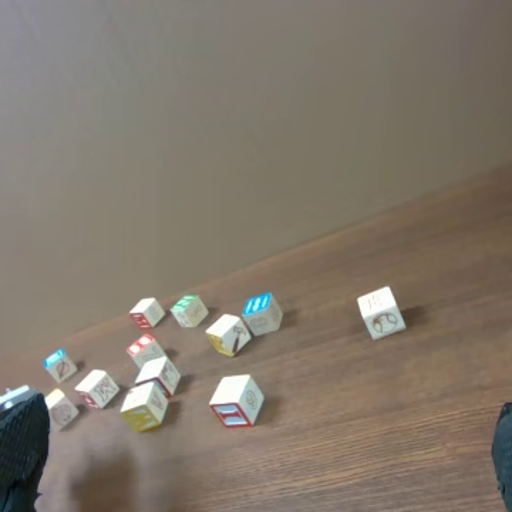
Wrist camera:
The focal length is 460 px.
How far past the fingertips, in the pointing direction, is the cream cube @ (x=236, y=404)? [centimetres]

~21.1 cm

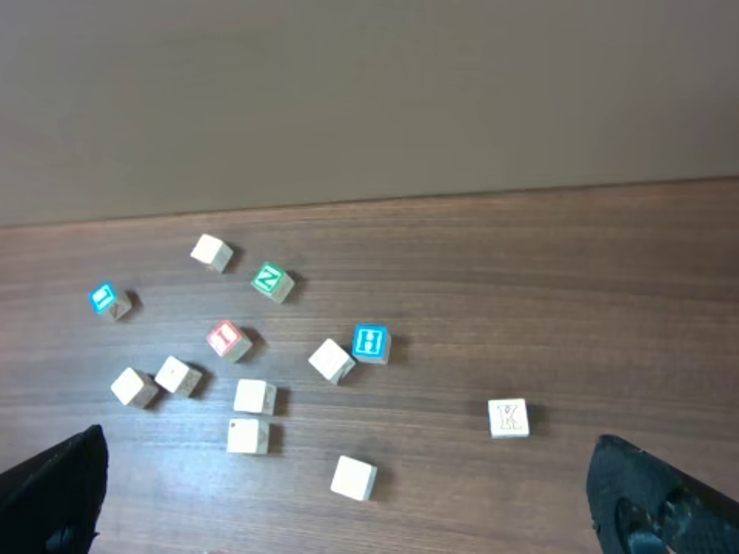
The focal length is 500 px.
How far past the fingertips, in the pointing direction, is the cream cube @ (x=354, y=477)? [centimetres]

~24.9 cm

